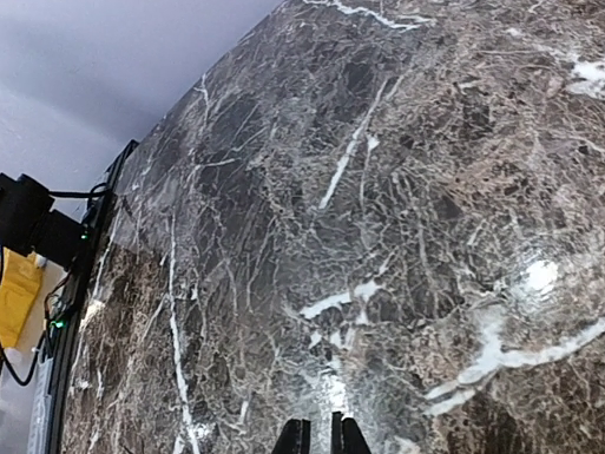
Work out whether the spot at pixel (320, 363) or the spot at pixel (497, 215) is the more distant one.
It's the spot at pixel (320, 363).
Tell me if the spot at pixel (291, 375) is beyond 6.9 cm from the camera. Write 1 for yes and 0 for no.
1
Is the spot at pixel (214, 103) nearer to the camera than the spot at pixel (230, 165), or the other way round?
That's the spot at pixel (230, 165).
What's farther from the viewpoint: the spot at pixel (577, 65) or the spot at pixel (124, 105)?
Farther: the spot at pixel (124, 105)
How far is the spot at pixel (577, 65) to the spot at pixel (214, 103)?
Estimated: 34.6 cm.
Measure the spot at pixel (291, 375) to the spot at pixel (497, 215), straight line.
Just about 10.2 cm.
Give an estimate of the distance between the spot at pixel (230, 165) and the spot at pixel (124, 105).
I get 38.5 cm.
